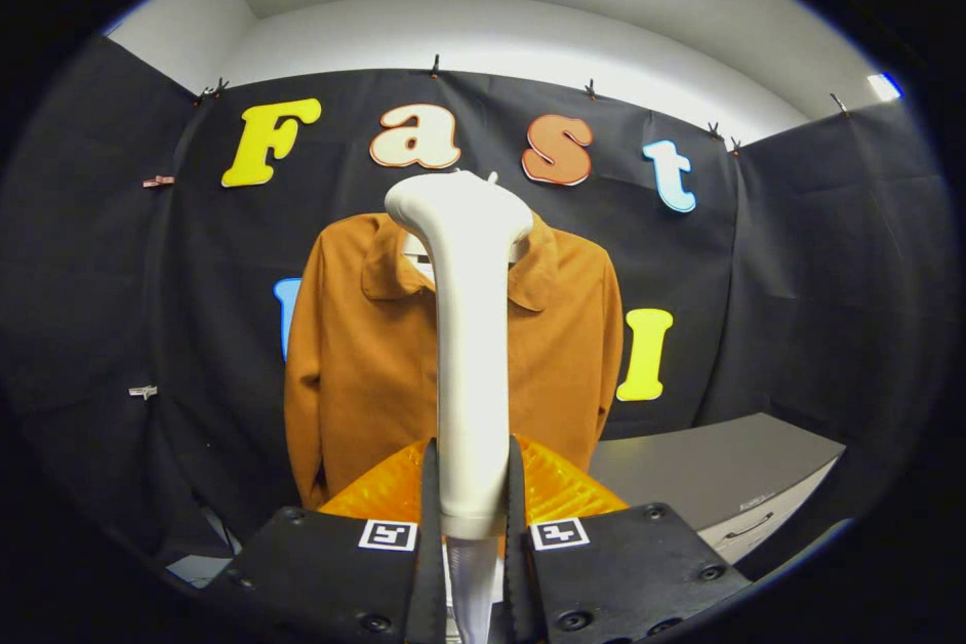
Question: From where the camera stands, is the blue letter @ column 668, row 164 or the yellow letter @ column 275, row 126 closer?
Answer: the yellow letter

